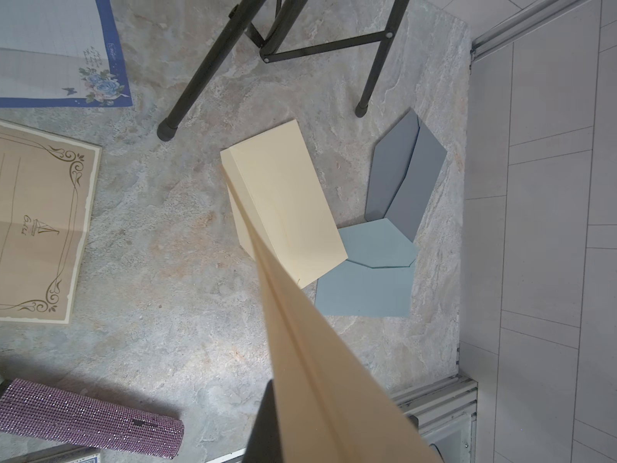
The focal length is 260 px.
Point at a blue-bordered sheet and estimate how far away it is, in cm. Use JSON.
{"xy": [41, 51], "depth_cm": 25.8}
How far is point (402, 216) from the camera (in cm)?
48.7
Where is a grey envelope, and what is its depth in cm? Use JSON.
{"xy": [405, 172], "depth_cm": 48.4}
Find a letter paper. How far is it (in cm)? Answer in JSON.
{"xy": [285, 200], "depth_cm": 38.4}
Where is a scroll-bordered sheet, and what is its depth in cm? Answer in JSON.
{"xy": [1, 216], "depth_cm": 25.4}
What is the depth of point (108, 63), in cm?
28.2
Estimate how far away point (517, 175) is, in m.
0.540
